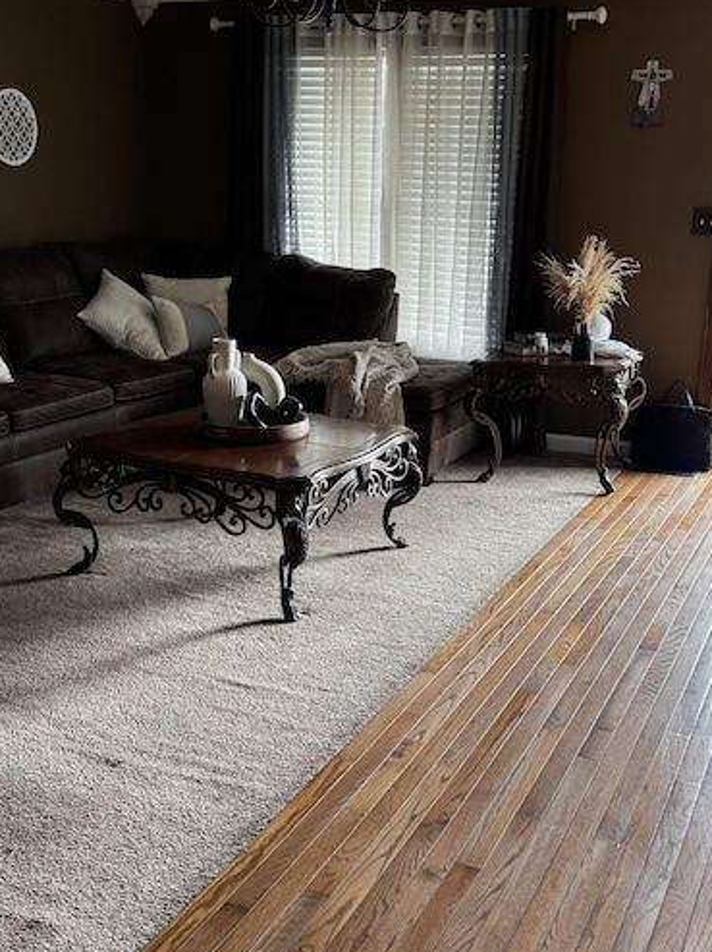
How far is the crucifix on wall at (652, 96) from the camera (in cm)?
602.0
